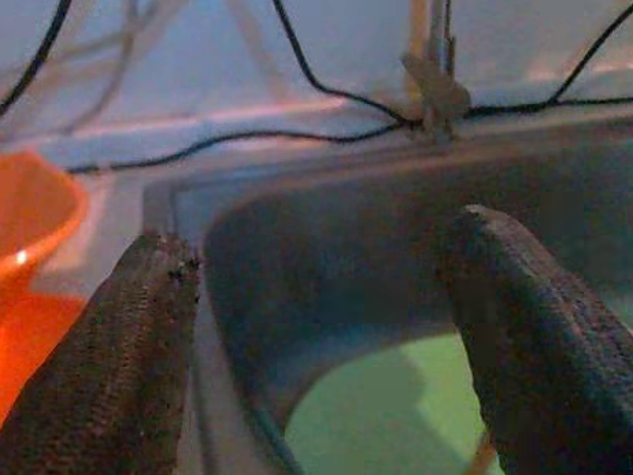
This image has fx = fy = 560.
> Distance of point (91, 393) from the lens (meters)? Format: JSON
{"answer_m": 0.061}
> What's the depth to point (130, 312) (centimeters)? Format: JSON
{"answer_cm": 7.3}
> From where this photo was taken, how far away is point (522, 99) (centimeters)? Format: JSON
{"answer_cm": 58.0}
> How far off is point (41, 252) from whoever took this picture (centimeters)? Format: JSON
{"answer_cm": 17.5}
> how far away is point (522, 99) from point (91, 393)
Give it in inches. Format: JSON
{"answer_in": 23.3}
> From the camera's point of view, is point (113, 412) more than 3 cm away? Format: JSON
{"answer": true}
